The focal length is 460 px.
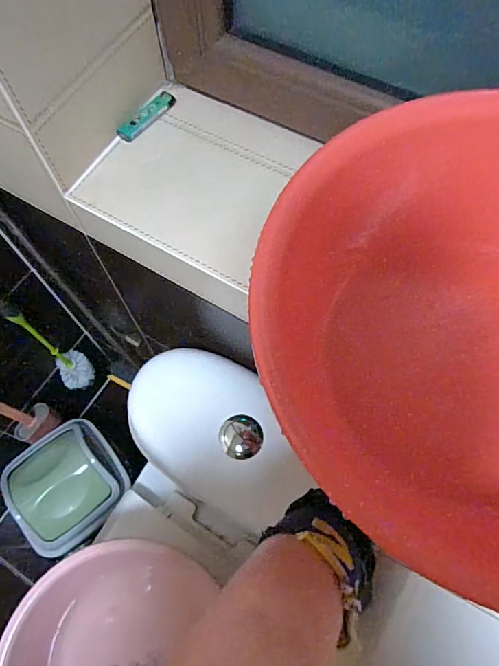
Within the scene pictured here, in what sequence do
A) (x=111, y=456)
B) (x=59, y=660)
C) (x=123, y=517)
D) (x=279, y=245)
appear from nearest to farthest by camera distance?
(x=279, y=245) < (x=59, y=660) < (x=123, y=517) < (x=111, y=456)

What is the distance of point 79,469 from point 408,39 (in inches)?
37.11

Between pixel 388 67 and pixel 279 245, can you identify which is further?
pixel 388 67

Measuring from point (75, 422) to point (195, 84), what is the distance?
0.758 meters

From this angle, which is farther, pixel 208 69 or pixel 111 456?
pixel 111 456

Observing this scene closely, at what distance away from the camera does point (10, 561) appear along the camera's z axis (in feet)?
4.285

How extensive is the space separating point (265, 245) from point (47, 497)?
85.7 centimetres

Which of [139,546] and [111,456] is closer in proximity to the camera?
[139,546]

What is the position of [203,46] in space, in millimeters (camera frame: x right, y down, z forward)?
(-49, -308, 490)

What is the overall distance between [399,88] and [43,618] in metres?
0.840

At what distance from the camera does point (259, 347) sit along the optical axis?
286 millimetres

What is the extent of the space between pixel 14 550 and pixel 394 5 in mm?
1519

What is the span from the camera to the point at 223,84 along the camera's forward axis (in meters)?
0.515

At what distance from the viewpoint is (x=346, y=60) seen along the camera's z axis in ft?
1.503

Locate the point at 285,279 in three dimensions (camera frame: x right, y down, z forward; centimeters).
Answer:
(2.5, -3.7, 31.3)

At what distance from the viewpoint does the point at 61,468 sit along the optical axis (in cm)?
96.9

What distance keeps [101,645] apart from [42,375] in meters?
0.592

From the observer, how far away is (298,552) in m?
0.327

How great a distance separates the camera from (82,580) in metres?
0.720

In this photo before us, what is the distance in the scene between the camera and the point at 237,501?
0.624m

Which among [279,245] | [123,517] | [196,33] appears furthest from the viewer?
[123,517]

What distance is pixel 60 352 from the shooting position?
1.040 meters

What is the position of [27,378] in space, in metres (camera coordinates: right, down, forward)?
(-0.507, 0.104, 1.029)
